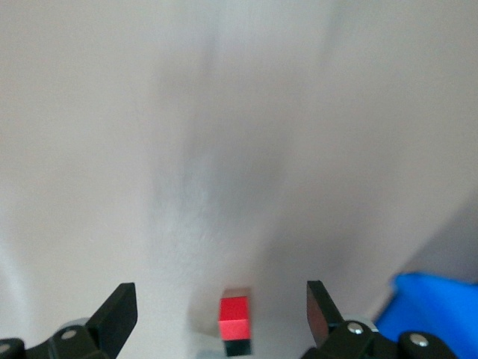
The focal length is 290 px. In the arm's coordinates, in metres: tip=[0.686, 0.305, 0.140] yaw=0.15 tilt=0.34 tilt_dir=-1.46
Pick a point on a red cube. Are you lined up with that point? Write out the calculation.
Red cube: pixel (233, 317)
Spot straight below the gripper: (230, 173)
Offset right in the image: about 0.000 m
Offset up in the image: about -0.187 m
Image right, in the arm's axes = (cos(yaw), sin(yaw)) = (cos(0.15), sin(0.15)) = (0.989, 0.149)
Image up, in the arm's axes = (-sin(yaw), cos(yaw)) = (-0.149, 0.989)
Move = offset right * image right + offset up * image up = 0.000 * (0.989, 0.149) + (-0.187) * (-0.149, 0.989) = (0.028, -0.185) m
New position = tip + move = (0.686, 0.305) + (0.028, -0.185) = (0.714, 0.120) m
Length of the move = sqrt(0.028^2 + (-0.185)^2) = 0.187 m
Lined up (within 0.02 m)? 0.187 >= 0.02, so no
